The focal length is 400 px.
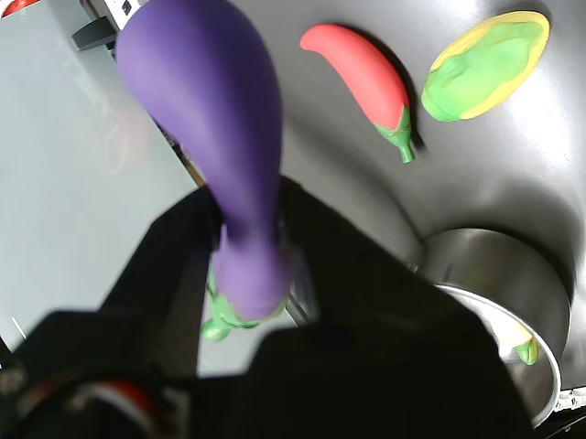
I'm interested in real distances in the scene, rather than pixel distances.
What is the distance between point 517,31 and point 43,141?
57.9 cm

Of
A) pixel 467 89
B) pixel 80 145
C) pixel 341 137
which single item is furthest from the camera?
pixel 80 145

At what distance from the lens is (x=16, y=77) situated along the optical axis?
0.46 m

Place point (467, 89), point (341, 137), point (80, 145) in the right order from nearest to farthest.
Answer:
point (467, 89) → point (341, 137) → point (80, 145)

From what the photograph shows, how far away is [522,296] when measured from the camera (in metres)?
0.23

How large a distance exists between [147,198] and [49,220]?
0.512 feet

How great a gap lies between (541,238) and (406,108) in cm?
16.1

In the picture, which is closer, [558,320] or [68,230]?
[558,320]

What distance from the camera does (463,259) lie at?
27.2 centimetres

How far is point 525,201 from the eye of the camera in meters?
0.27

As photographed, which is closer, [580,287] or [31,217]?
[580,287]

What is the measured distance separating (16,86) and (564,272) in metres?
0.73

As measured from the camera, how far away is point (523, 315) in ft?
0.70

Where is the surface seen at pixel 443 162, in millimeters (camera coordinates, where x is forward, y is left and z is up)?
(309, -135, 50)

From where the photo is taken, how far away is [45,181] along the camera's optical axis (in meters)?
0.47

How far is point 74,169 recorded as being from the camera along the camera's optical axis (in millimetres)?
502

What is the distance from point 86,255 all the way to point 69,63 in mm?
313

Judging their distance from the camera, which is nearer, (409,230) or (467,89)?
(467,89)

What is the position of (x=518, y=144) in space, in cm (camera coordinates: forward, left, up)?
(25.2, -18.0, 5.9)

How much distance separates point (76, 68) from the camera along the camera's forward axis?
0.52 m

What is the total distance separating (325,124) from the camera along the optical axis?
37.3 centimetres

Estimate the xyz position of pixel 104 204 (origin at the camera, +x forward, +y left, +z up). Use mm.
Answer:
(520, 256, 25)

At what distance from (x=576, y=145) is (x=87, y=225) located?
1.873ft
